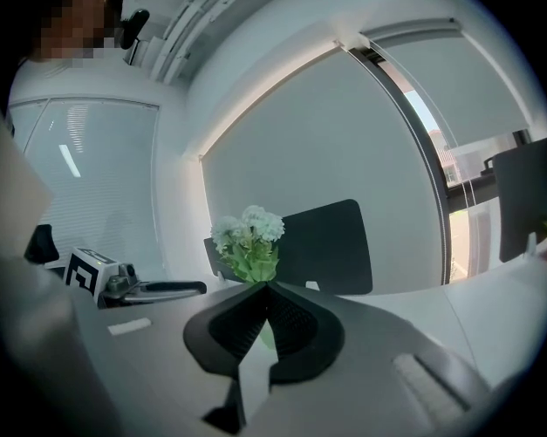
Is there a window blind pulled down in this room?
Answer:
Yes, there is.
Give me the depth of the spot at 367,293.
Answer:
247 millimeters
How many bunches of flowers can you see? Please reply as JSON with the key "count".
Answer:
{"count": 1}
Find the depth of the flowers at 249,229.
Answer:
222 millimeters
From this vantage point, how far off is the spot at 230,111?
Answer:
655 millimeters
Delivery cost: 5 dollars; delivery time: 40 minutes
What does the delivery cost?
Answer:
5 dollars
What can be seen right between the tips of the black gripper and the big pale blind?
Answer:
A bunch of flowers
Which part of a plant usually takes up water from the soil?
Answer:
The roots
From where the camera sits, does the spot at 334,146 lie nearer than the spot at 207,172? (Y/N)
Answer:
Y
